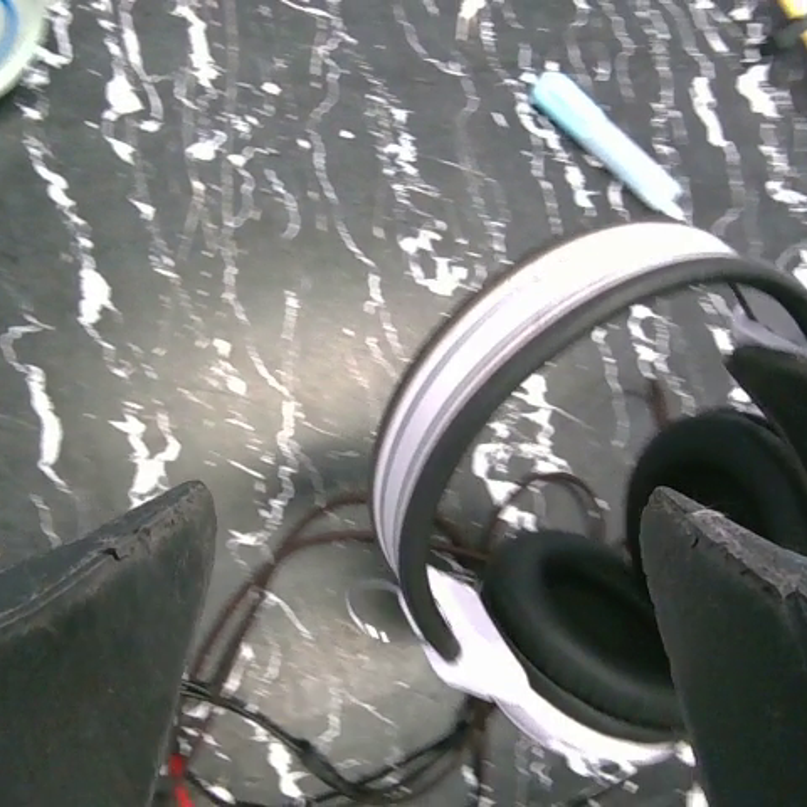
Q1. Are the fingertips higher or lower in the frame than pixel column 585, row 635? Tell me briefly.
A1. In the frame, the fingertips appear higher than pixel column 585, row 635.

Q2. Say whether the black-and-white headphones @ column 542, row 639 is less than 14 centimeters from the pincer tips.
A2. Yes

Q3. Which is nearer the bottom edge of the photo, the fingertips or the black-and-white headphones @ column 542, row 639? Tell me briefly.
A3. The black-and-white headphones @ column 542, row 639 is nearer the bottom of the photo than the fingertips.

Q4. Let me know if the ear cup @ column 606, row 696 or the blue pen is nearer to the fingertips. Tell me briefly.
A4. The answer is the ear cup.

